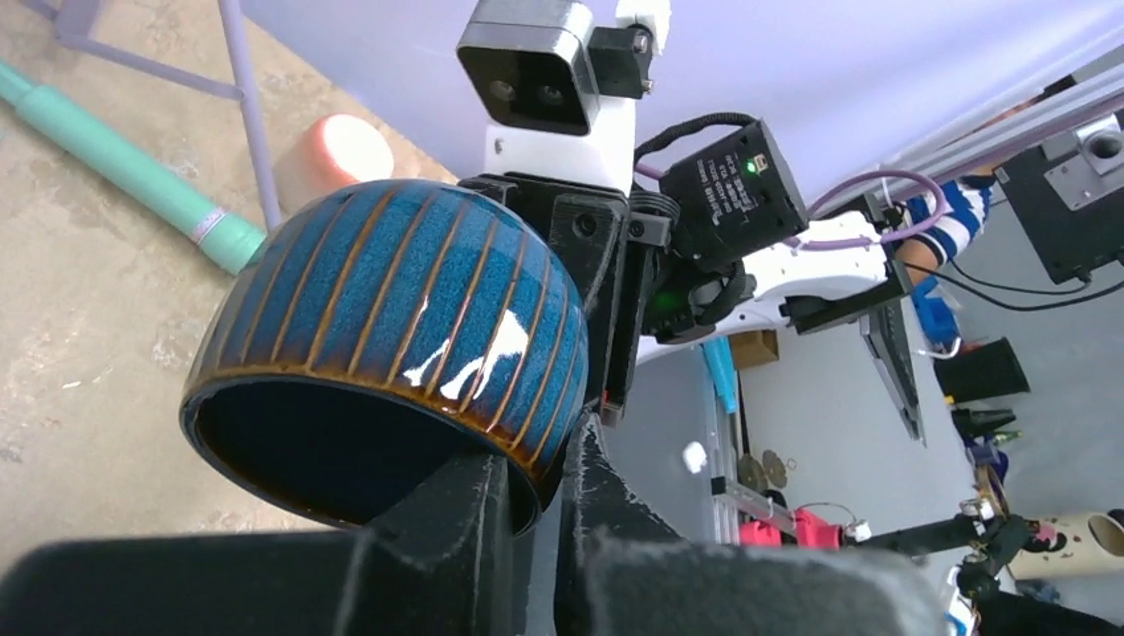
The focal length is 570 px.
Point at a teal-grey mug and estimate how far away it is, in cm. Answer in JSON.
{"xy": [391, 354], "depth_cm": 9.7}
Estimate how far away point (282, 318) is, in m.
0.100
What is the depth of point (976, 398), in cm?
238.5
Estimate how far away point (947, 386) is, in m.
2.457
